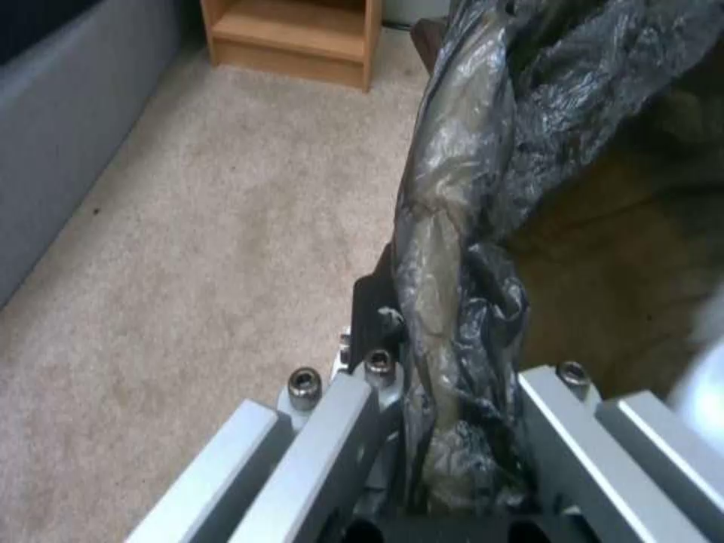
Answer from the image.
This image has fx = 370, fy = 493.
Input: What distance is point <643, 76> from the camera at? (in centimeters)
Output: 12.3 cm or so.
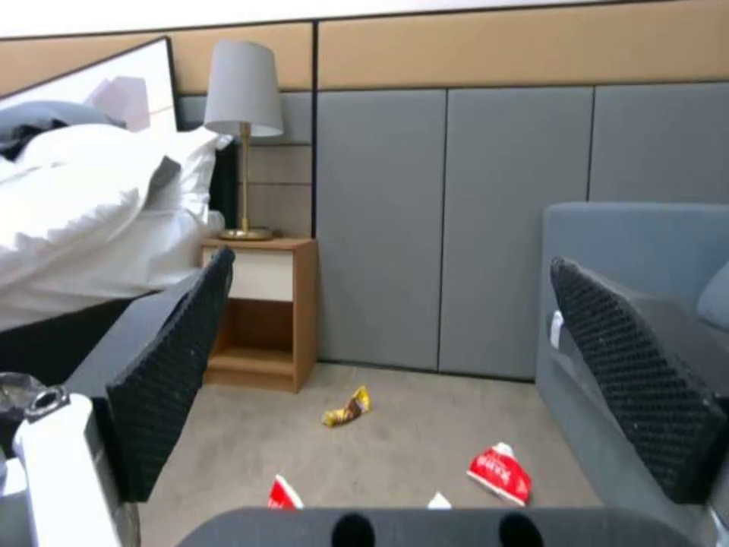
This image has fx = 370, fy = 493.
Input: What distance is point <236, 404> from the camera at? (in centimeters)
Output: 126.8 cm or so.
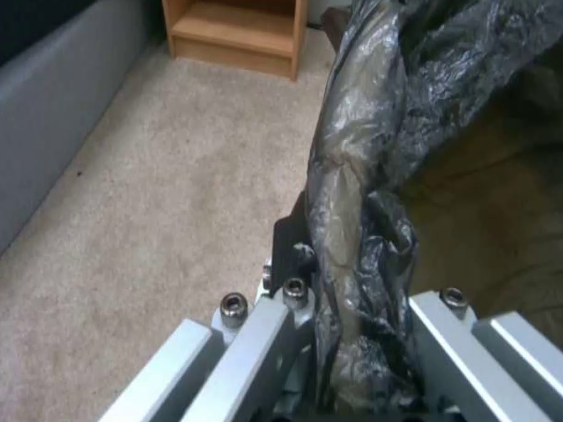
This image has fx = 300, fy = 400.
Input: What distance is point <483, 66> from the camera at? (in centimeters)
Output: 13.3 cm or so.
